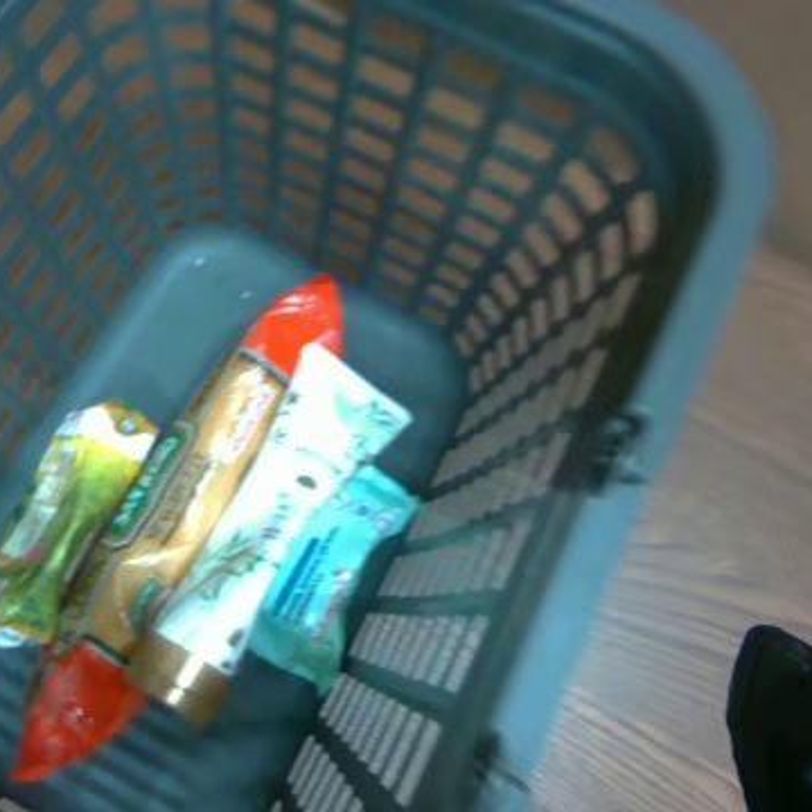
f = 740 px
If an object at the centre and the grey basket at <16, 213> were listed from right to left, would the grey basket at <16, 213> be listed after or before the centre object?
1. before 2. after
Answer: 2
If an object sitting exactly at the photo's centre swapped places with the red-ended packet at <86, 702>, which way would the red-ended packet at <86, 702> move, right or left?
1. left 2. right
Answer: 2
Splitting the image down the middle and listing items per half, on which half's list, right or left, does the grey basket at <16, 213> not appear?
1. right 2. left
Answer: 1
